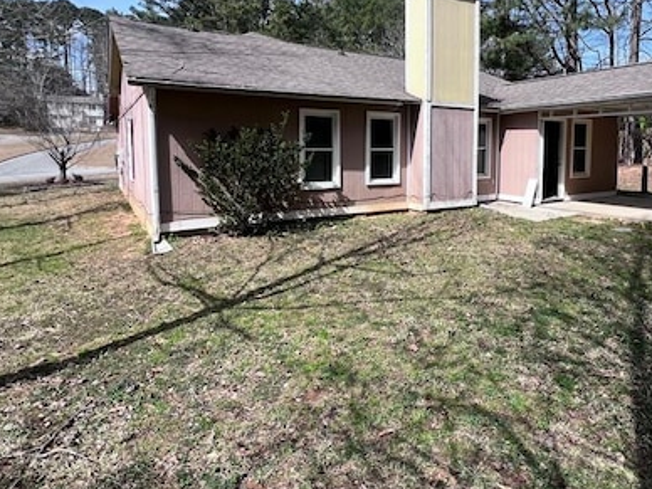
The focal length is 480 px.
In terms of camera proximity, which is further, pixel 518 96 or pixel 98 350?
pixel 518 96

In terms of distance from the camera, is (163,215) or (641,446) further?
(163,215)

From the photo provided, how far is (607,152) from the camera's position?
12046 mm

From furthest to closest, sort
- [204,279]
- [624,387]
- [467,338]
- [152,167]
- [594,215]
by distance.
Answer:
1. [594,215]
2. [152,167]
3. [204,279]
4. [467,338]
5. [624,387]

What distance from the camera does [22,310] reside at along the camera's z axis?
5567 mm

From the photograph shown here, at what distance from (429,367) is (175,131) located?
6.15m

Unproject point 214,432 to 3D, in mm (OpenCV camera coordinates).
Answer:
(-674, 1149, 3290)

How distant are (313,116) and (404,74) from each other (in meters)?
3.53

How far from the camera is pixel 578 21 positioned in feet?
53.7

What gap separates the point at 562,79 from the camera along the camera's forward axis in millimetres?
11374

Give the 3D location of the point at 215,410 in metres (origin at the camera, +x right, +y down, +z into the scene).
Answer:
(-0.72, 1.09, 3.52)

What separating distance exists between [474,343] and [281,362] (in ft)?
5.44

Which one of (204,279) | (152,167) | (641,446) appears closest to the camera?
(641,446)

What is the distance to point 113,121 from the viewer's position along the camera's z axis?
18075mm

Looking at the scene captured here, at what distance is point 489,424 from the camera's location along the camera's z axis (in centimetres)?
316

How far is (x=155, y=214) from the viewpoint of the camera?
8104 millimetres

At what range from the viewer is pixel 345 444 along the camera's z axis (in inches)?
121

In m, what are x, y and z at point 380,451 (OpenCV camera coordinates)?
(0.34, 1.19, 3.00)

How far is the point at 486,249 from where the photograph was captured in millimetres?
7297

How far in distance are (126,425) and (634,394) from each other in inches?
137

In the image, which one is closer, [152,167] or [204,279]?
[204,279]

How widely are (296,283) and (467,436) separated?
11.0ft

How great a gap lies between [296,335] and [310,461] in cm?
171
